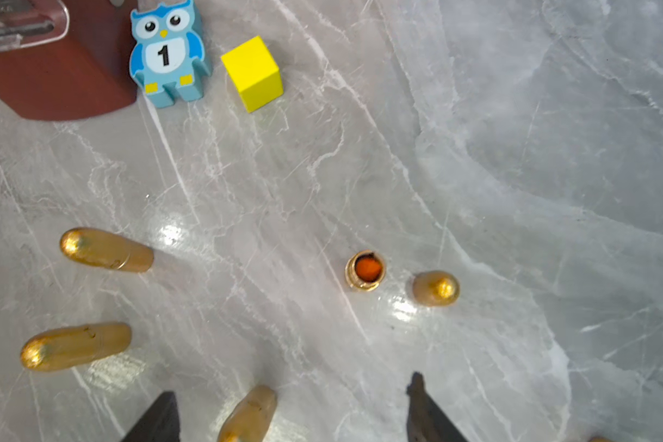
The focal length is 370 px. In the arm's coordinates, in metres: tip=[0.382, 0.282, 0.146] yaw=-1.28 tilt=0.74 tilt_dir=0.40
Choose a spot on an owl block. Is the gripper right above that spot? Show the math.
Owl block: at (168, 56)
Where the gripper would land: (317, 355)
Error right in the picture ≈ -0.103 m
Error up in the picture ≈ 0.185 m
Picture right, in the arm's axes = (cos(yaw), sin(yaw)) = (cos(-1.28), sin(-1.28)) = (0.287, -0.958)
Picture up, in the arm's axes = (-sin(yaw), cos(yaw)) = (0.958, 0.287)
Move = error right * picture right + error up * picture up = -0.103 * (0.287, -0.958) + 0.185 * (0.958, 0.287) = (0.148, 0.152) m
Goal = tip + move = (0.382, 0.282) + (0.148, 0.152) = (0.530, 0.434) m
Distance to move = sqrt(0.148^2 + 0.152^2) = 0.212 m
Lined up (within 0.02 m)? 0.212 >= 0.02, so no
